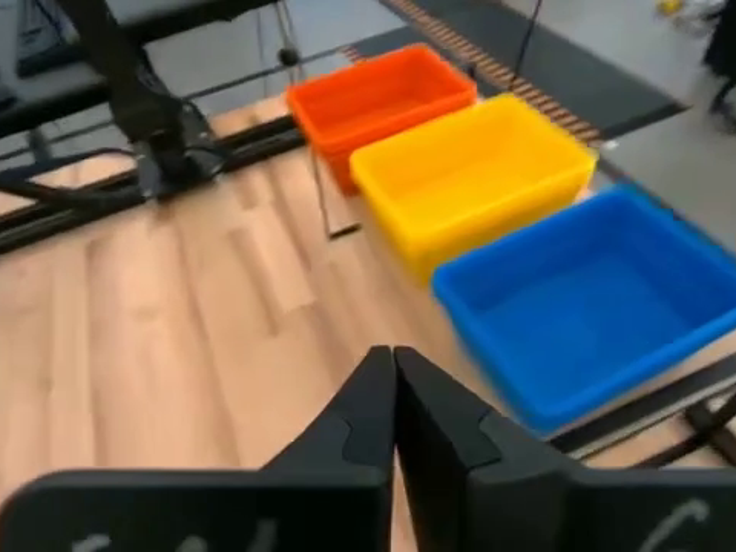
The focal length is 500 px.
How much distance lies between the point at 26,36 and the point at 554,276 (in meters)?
1.216

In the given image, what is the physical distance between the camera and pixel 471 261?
0.320 meters

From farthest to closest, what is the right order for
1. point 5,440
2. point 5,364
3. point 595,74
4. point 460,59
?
point 460,59, point 595,74, point 5,364, point 5,440

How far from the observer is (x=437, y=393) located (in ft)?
0.268

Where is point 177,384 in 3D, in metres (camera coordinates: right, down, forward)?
(-0.211, 0.119, 0.541)

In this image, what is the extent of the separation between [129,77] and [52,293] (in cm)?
30.4

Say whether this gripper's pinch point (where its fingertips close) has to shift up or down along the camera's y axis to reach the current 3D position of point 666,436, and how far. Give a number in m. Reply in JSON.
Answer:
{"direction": "down", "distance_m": 0.123}

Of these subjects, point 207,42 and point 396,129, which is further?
point 207,42

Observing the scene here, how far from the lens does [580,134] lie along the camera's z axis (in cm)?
202.9

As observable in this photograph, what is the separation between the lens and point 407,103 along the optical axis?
1.788ft

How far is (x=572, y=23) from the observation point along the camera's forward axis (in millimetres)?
2659

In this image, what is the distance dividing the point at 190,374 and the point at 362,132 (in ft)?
1.064

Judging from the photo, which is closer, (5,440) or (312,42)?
(5,440)

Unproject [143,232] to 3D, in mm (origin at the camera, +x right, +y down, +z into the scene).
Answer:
(-327, -64, 713)

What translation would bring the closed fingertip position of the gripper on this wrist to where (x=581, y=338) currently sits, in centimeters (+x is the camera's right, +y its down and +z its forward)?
(13.4, 2.2, 22.4)

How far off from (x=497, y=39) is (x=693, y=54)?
921 millimetres

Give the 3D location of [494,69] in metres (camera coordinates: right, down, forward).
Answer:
(0.628, -1.026, 2.504)

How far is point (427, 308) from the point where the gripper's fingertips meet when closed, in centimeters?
46.5

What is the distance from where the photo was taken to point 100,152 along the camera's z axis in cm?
86.8

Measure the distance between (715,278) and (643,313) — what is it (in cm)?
4.8

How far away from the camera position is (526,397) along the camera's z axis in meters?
0.261

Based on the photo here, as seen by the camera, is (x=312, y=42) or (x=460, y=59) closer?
(x=460, y=59)

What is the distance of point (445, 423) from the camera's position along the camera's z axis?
2.78 inches

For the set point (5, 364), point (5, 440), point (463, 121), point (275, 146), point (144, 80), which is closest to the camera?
point (463, 121)

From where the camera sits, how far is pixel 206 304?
2.008 ft

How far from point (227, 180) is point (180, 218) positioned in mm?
100

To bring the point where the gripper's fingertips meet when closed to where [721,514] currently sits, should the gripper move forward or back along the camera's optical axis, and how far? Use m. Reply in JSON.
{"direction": "back", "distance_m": 0.072}
